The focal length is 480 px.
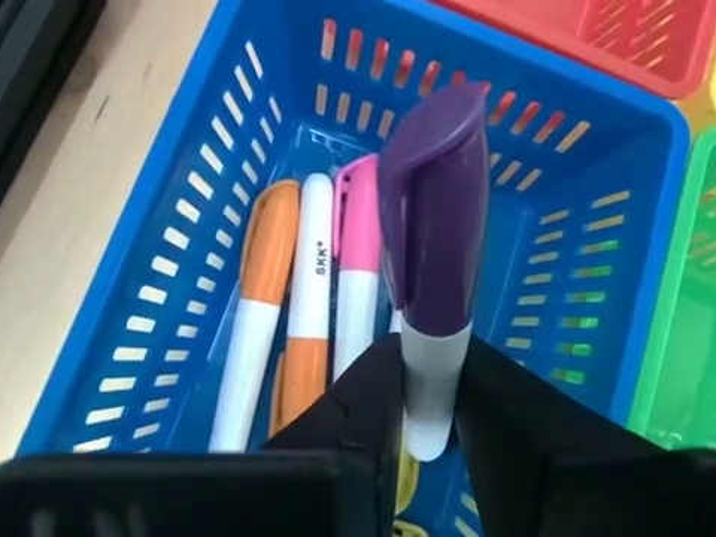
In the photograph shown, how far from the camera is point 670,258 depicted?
10.8cm

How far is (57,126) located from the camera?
157mm

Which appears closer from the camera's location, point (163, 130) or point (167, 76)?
point (163, 130)

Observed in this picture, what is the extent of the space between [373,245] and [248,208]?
0.040 meters

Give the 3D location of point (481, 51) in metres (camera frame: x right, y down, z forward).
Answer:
(0.030, -0.052, 0.114)

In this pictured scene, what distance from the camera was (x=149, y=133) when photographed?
159mm

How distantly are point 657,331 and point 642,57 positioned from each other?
8.4 cm

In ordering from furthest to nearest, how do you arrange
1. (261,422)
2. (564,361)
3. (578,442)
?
(261,422) > (564,361) > (578,442)

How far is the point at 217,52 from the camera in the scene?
10.5 cm

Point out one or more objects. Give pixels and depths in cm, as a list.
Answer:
- blue basket [161, 284]: 11.6 cm
- purple-capped marker [431, 269]: 7.1 cm

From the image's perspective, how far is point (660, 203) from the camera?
109 mm

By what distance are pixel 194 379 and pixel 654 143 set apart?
0.141 metres

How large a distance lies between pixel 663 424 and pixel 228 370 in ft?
0.480

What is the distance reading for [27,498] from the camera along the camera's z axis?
0.122ft

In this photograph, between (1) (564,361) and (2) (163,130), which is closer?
(2) (163,130)

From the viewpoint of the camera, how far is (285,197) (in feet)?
0.480

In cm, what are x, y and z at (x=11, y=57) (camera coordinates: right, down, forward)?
(-9.9, -6.0, 14.3)

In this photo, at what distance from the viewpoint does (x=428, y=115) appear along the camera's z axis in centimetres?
6.5
